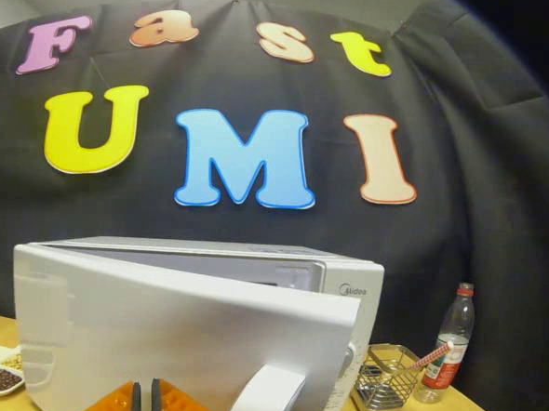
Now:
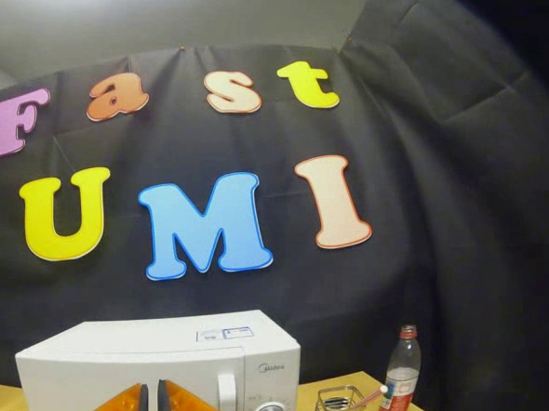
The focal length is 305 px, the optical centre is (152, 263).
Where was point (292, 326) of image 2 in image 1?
hidden
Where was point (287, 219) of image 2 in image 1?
[332, 165]
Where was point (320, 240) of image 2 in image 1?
[364, 192]
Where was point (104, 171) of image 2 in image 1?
[143, 89]
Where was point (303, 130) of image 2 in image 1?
[354, 89]
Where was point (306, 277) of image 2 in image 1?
[346, 228]
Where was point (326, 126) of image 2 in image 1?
[377, 91]
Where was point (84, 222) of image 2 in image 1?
[112, 136]
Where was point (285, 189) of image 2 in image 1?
[333, 136]
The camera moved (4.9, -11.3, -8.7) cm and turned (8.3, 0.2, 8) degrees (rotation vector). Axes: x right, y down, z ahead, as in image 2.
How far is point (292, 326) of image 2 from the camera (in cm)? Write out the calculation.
Same point in image 1: hidden, so can't triangulate
Depth: about 70.3 cm
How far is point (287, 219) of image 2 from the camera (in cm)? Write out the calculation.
Same point in image 1: (332, 165)
Lens distortion: too large to triangulate
Depth: about 74.8 cm
